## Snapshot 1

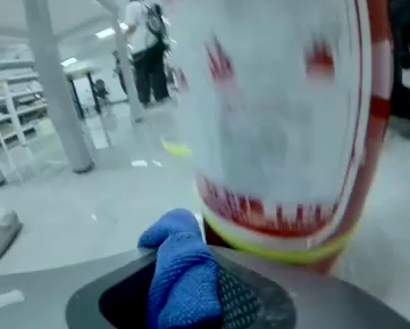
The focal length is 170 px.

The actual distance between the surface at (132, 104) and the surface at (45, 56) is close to seventy-five centimetres.
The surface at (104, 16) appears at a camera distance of seventy-two centimetres.
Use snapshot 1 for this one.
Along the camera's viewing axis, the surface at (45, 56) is twenty-nine centimetres out.
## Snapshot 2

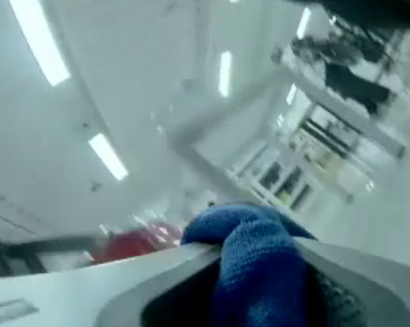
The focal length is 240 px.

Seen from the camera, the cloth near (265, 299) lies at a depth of seven centimetres.
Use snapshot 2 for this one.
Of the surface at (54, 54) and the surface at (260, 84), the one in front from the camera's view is the surface at (260, 84).
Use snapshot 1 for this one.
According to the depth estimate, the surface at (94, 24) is seventy-seven centimetres from the camera.
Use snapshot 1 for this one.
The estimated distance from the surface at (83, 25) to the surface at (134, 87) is fifty-five centimetres.
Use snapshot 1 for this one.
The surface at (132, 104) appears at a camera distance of one hundred three centimetres.
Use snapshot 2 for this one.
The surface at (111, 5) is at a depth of two hundred twenty-six centimetres.
